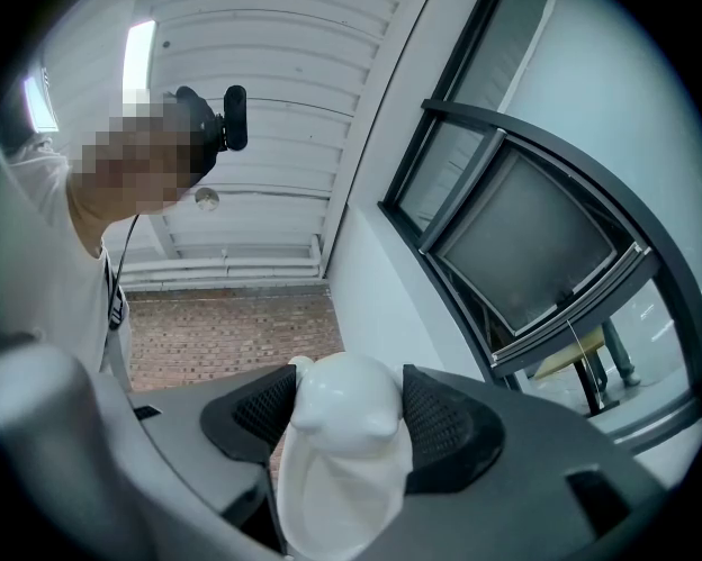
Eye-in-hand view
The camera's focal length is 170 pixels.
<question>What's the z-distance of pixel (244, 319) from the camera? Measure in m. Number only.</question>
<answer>1.618</answer>
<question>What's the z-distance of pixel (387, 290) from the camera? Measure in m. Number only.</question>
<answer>1.032</answer>
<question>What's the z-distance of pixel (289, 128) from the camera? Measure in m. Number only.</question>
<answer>1.080</answer>
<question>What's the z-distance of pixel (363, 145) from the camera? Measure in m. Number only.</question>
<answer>1.171</answer>
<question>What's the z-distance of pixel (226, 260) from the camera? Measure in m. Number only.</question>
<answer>1.486</answer>
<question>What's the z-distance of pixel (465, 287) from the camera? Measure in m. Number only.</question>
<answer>0.954</answer>
